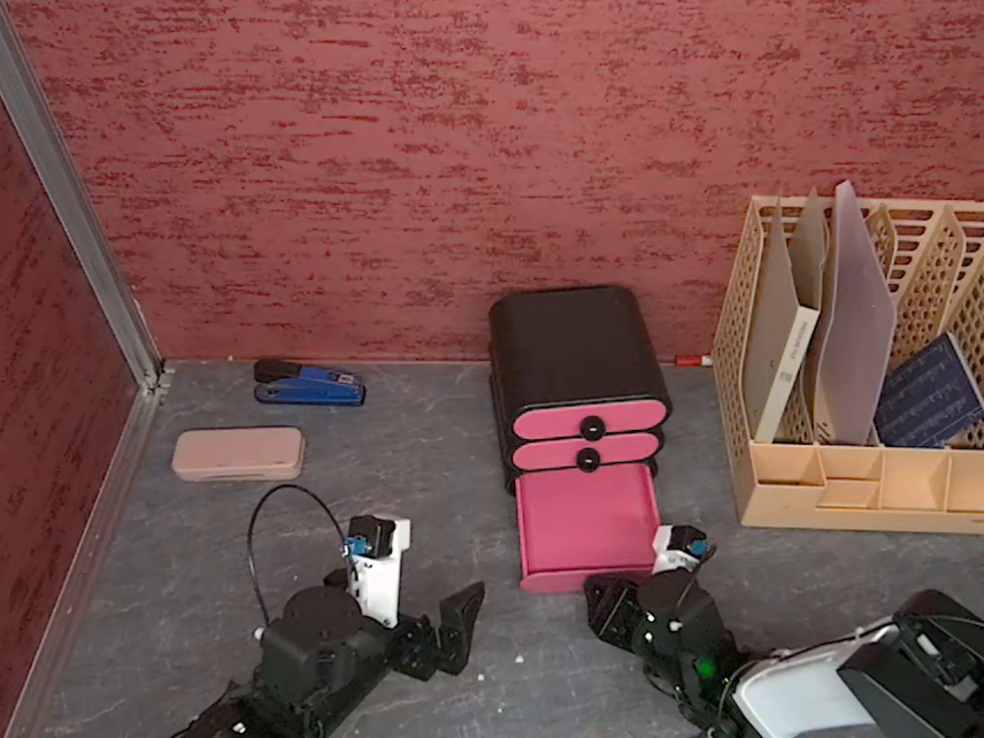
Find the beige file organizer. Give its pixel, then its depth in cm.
(854, 341), 104.0 cm
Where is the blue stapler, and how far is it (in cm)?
(287, 383), 119.5 cm
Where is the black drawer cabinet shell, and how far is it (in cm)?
(579, 344), 104.8 cm
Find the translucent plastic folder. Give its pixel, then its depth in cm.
(855, 336), 104.9 cm
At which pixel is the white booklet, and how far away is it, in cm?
(805, 323), 88.0 cm
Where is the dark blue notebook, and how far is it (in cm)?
(938, 399), 103.1 cm
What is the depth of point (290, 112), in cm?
95.7
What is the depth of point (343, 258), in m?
1.12
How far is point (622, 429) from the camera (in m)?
0.99
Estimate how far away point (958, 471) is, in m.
1.02
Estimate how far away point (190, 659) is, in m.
0.94
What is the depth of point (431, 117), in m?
0.96
